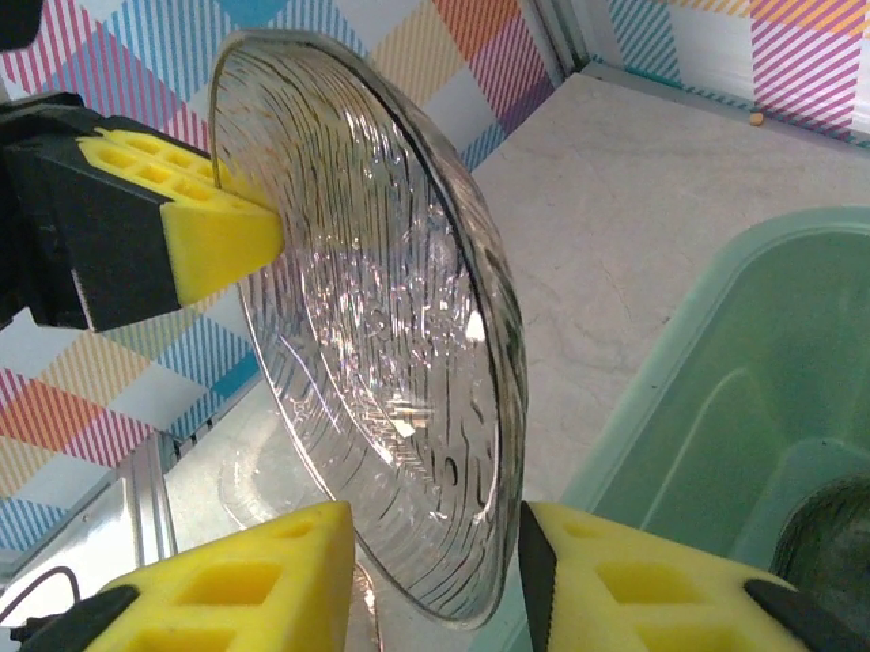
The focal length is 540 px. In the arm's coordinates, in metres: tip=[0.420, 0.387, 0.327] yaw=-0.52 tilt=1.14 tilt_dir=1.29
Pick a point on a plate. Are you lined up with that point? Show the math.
Plate: at (367, 353)
Going straight down, the gripper lands: below the picture
Error right in the picture ≈ -0.042 m
Error up in the picture ≈ 0.068 m
Picture right, in the arm's axes = (cos(yaw), sin(yaw)) = (cos(-0.52), sin(-0.52)) = (0.868, -0.497)
Picture up, in the arm's axes = (-sin(yaw), cos(yaw)) = (0.497, 0.868)
Move = error right × picture right + error up × picture up = -0.042 × (0.868, -0.497) + 0.068 × (0.497, 0.868) = (-0.003, 0.080) m
Target = tip + move = (0.420, 0.387) + (-0.003, 0.080) = (0.417, 0.467) m
Distance to move = √((-0.003)² + 0.080²) = 0.080 m
Lined up (within 0.02 m)? 0.080 ≥ 0.02, so no
